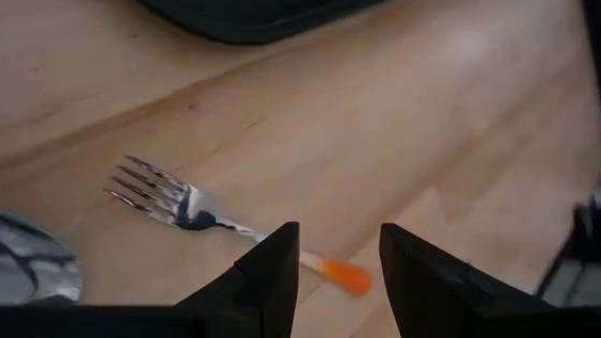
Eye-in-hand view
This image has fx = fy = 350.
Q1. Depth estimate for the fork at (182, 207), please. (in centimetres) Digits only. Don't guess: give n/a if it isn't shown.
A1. 17.4

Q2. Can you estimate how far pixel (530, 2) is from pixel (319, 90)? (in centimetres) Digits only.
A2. 33.7

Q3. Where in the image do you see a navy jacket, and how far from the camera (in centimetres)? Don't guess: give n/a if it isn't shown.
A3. n/a

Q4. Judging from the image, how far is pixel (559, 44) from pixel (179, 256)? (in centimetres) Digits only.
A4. 52.8

